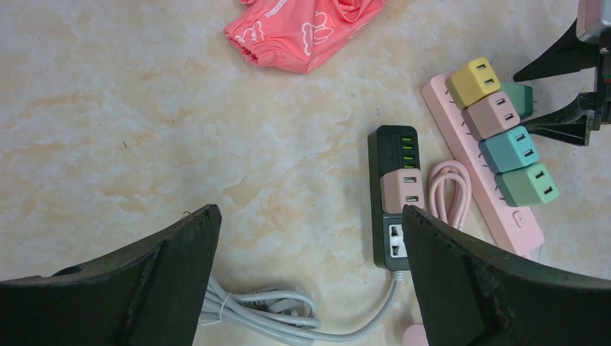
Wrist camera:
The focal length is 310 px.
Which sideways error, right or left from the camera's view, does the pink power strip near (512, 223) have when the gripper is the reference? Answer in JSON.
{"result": "right"}
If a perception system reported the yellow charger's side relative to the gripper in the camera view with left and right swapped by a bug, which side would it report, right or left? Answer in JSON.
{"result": "left"}
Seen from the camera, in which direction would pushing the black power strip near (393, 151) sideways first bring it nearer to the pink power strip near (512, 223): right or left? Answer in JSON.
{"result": "right"}
